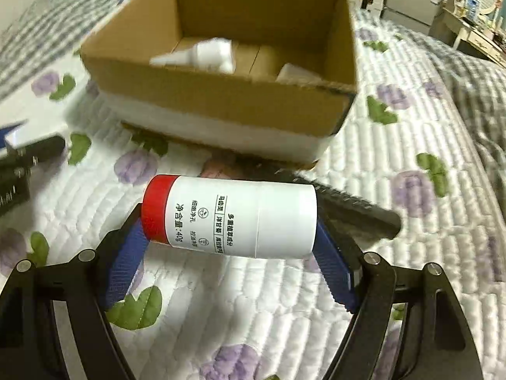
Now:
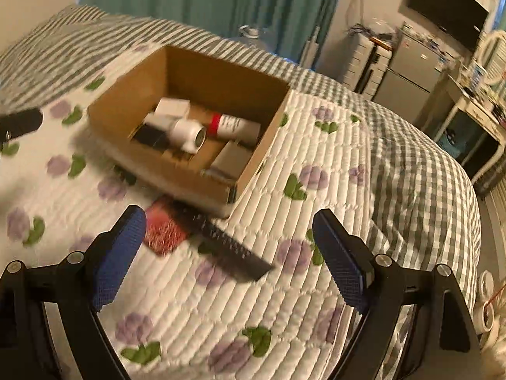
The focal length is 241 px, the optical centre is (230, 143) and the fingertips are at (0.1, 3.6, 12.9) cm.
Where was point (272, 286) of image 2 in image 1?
[404, 240]
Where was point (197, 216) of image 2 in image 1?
[278, 169]
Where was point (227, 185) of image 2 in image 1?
[346, 94]
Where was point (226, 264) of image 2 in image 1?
[336, 228]
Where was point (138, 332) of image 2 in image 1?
[238, 372]
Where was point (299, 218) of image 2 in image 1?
[401, 145]
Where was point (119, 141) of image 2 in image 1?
[139, 75]
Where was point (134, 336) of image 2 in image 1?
out of view
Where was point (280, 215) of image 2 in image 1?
[377, 146]
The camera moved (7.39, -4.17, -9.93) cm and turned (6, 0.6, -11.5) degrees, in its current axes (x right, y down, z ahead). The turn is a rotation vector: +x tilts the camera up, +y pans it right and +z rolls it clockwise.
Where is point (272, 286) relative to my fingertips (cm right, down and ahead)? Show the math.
Same point in image 1: (404, 240)
Lens distortion: too large to triangulate
Depth by eye ≈ 23.7 cm
Right of the camera ≈ 4.9 cm
Down from the camera ≈ 16.3 cm
From the fingertips = (right, down, depth) - fingertips = (4.9, 16.3, 23.7) - (0.1, 3.6, 12.9) = (4.8, 12.7, 10.8) cm
Between the fingers? no
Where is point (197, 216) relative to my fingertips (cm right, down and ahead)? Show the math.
Same point in image 1: (278, 169)
Lens distortion: small
Corrected for the turn = (278, 169) rotated by (-6, -0.6, 11.5) degrees = (267, 204)
Parallax in x = 267 - 197 = 70 px
Pixels from centre = 267 - 230 = 37 px
Depth = (focal length · move right - pixels from centre · move ahead) / parallax = (241 · 7.39 - 37 · (-9.93)) / 70 = (1780.99 - (-367.41)) / 70 = 2148.4 / 70 = 30.7 cm
Right of the camera ≈ -4.4 cm
Down from the camera ≈ 9.7 cm
From the fingertips = (right, down, depth) - fingertips = (-4.4, 9.7, 30.7) - (0.1, 3.6, 12.9) = (-4.5, 6.1, 17.8) cm
Between the fingers? no
